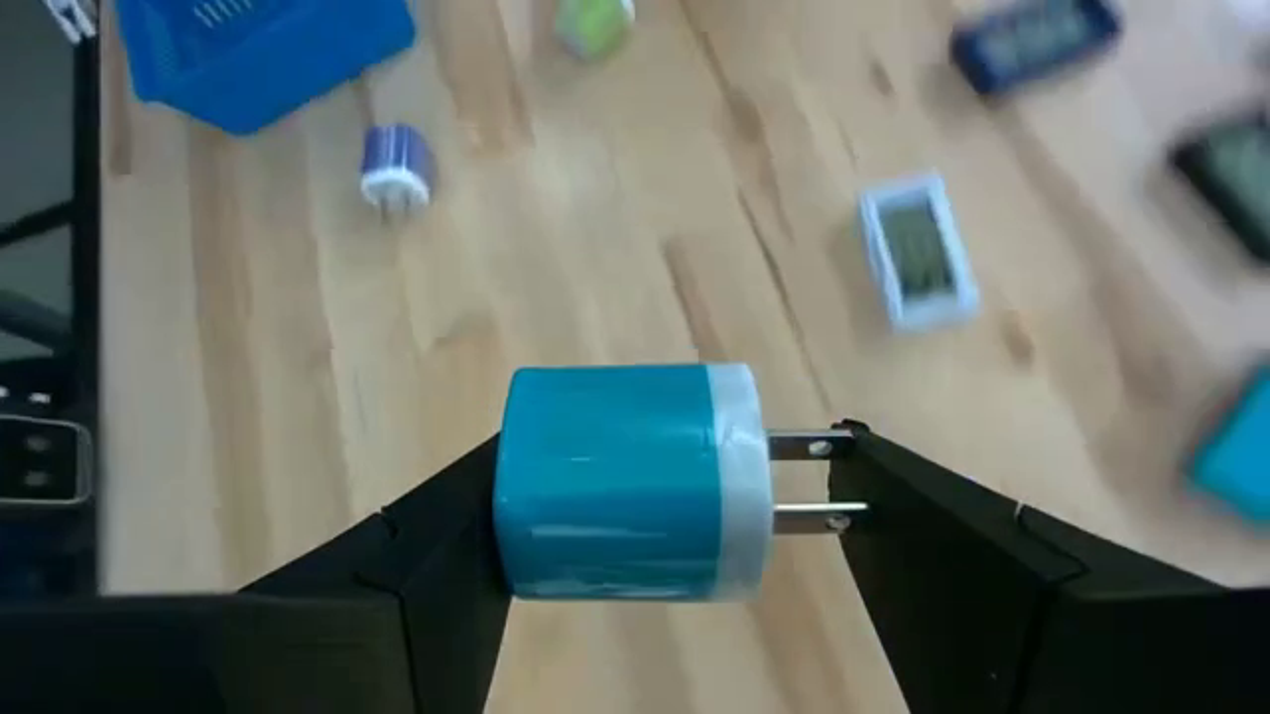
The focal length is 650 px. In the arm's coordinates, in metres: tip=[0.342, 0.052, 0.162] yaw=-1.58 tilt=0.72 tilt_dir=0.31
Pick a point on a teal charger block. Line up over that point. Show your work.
Teal charger block: at (634, 478)
Spot straight below the gripper: (694, 463)
Offset right in the image ≈ -0.002 m
Offset up in the image ≈ -0.006 m
Image right, in the arm's axes = (cos(yaw), sin(yaw)) = (cos(-1.58), sin(-1.58)) = (-0.009, -1.000)
Image up, in the arm's axes = (-sin(yaw), cos(yaw)) = (1.000, -0.009)
Move = offset right × image right + offset up × image up = -0.002 × (-0.009, -1.000) + (-0.006) × (1.000, -0.009) = (-0.006, 0.002) m
New position = tip + move = (0.342, 0.052) + (-0.006, 0.002) = (0.336, 0.054) m
Length of the move = √((-0.006)² + 0.002²) = 0.006 m
Already lined up (within 0.02 m)? 0.006 < 0.02, so yes
